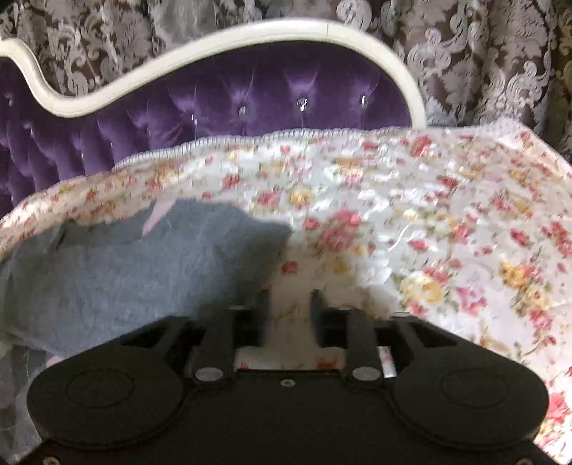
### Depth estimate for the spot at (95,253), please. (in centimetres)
21.7 cm

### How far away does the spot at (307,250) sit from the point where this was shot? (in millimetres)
202 mm

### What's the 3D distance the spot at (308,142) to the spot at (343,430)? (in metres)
0.347 m

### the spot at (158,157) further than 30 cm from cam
yes

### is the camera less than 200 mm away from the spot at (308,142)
no

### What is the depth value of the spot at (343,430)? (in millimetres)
40 mm

